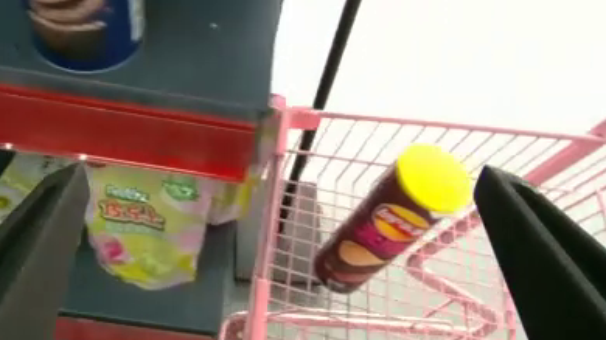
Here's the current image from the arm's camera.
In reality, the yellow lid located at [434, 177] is 6.8 cm wide.
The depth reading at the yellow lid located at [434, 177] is 44.0 cm.
